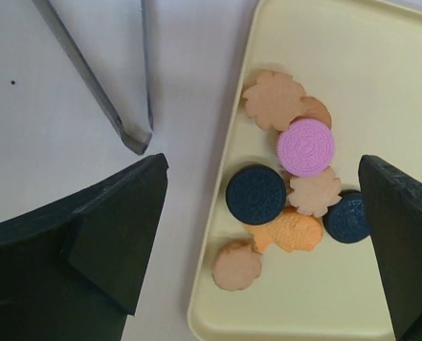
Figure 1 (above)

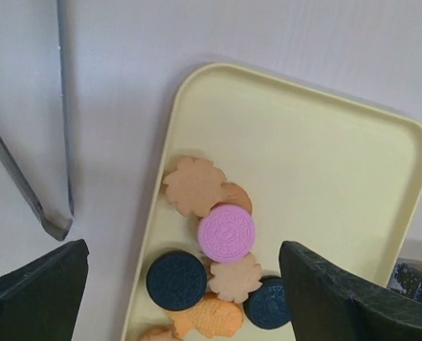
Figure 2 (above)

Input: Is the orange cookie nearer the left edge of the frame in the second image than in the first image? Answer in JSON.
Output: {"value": "yes"}
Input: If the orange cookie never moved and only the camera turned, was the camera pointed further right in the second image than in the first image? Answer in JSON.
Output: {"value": "yes"}
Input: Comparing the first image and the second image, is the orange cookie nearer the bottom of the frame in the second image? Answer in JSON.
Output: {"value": "yes"}
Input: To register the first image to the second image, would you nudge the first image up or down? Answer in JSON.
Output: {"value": "down"}
